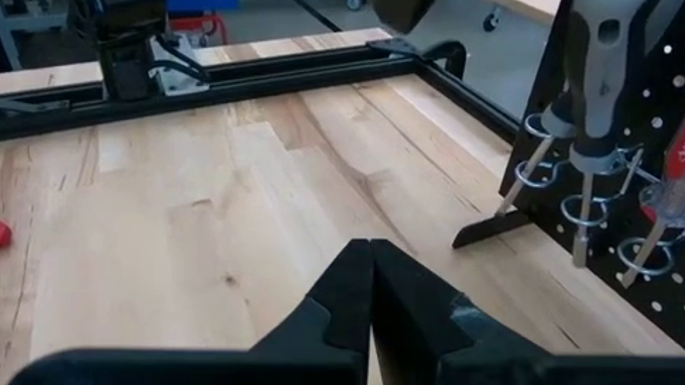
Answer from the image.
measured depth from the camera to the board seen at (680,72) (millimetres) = 224
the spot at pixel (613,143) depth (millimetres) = 235
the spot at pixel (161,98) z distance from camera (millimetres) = 502
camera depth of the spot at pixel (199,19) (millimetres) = 2380
